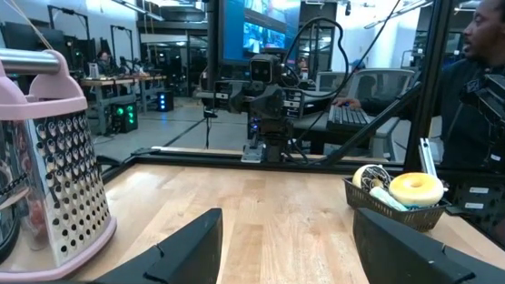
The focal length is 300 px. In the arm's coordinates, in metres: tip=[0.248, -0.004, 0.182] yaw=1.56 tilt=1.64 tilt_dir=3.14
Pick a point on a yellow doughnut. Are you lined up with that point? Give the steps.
Yellow doughnut: at (416, 189)
Going straight down, the gripper lands: below the image
Gap right in the image ≈ 0.248 m
Gap up in the image ≈ 0.355 m
Image right, in the arm's axes = (cos(yaw), sin(yaw)) = (cos(1.56), sin(1.56)) = (0.011, 1.000)
Image up, in the arm's axes = (-sin(yaw), cos(yaw)) = (-1.000, 0.011)
Move = gap right × image right + gap up × image up = 0.248 × (0.011, 1.000) + 0.355 × (-1.000, 0.011) = (-0.352, 0.252) m
Target = tip + move = (0.248, -0.004) + (-0.352, 0.252) = (-0.104, 0.248) m
Length of the move = √((-0.352)² + 0.252²) = 0.433 m
Lined up (within 0.02 m)? 0.433 ≥ 0.02, so no
